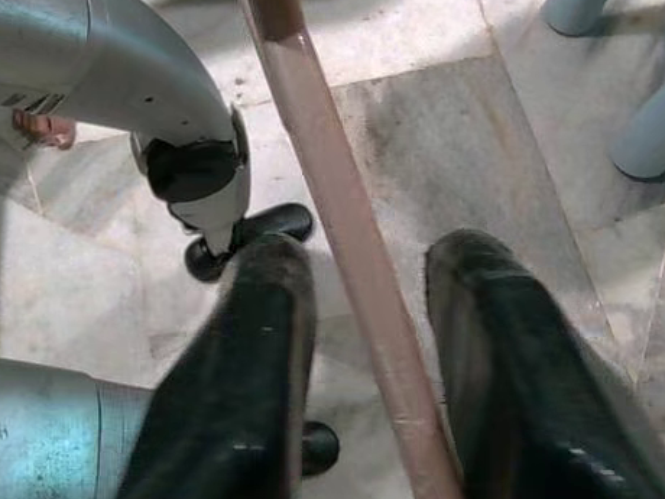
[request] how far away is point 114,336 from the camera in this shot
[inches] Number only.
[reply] 32.5
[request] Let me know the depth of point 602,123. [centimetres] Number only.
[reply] 84.5
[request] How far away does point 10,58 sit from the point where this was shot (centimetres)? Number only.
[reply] 29.6
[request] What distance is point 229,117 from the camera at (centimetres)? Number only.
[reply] 49.8
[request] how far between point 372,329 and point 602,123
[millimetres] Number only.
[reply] 876
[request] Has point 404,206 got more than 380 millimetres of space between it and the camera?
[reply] Yes.
